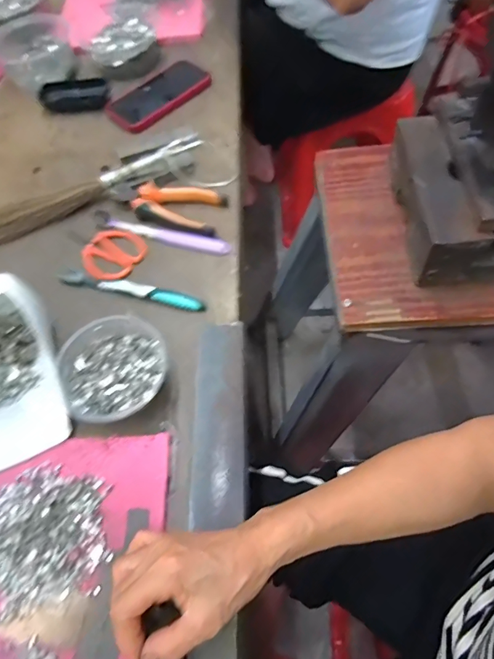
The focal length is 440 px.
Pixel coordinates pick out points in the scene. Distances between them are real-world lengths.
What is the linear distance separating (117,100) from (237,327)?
0.457m

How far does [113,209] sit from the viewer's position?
564mm

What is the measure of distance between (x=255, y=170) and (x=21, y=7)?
0.677 meters

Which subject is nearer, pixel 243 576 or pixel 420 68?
pixel 243 576

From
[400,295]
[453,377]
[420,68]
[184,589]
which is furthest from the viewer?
[420,68]

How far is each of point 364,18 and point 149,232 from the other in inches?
25.55

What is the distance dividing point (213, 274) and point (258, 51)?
78.1 centimetres

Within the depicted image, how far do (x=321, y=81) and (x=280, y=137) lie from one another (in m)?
0.182

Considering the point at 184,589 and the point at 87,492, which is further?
the point at 87,492

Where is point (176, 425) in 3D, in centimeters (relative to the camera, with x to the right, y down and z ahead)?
(-7.0, 9.5, 43.0)

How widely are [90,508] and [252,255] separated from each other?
3.499ft

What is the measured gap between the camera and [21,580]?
0.371 m

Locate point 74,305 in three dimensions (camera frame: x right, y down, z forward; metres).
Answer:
(-0.210, -0.029, 0.528)

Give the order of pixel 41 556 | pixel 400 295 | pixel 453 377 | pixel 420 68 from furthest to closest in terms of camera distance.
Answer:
pixel 420 68 > pixel 453 377 > pixel 400 295 > pixel 41 556

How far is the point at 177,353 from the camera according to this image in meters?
0.474

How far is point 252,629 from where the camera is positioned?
873 mm

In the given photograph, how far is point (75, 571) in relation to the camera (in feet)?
1.196

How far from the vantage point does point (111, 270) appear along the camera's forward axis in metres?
0.532

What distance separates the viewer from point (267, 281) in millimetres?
1410

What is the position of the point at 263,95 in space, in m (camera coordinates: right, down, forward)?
(0.042, -0.596, 1.111)

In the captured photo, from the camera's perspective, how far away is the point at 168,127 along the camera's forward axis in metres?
0.643

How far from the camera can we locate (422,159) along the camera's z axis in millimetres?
543

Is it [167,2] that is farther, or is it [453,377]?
[453,377]
